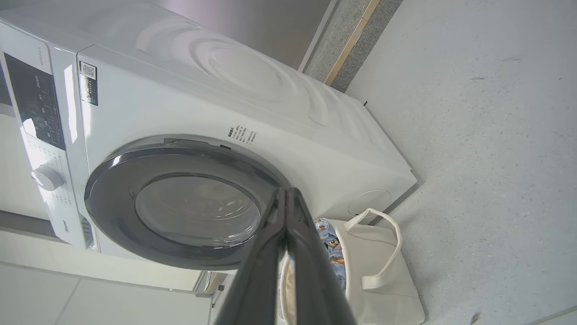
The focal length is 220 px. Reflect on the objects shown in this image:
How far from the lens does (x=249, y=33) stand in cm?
115.6

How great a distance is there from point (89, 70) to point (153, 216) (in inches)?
15.16

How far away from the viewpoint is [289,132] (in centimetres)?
42.8

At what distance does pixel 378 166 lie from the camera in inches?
19.88

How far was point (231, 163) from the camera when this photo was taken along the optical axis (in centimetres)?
41.7

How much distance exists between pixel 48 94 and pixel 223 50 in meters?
0.38

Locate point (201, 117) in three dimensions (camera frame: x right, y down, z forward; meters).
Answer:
(-0.152, -0.079, 0.393)

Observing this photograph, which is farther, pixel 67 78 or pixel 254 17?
pixel 254 17

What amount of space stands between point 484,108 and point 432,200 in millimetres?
236

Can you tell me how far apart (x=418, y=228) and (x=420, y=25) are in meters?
0.68

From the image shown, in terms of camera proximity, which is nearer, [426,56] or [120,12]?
[120,12]

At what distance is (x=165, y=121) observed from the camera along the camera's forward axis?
1.295ft

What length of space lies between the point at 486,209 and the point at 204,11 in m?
1.32

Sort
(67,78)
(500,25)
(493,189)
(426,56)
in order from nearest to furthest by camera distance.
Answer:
(67,78)
(493,189)
(500,25)
(426,56)

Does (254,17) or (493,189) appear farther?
(254,17)

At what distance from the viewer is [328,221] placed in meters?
0.49

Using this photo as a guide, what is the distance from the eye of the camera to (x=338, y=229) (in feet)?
1.55

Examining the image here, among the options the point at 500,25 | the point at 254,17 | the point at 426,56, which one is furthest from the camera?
the point at 254,17

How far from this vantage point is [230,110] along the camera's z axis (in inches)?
15.43

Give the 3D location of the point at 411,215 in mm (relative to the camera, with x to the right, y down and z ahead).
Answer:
(323, 139, 566)

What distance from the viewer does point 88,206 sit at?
0.48 m

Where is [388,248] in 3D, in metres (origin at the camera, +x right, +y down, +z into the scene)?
(0.239, 0.201, 0.514)

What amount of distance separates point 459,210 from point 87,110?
74.9cm
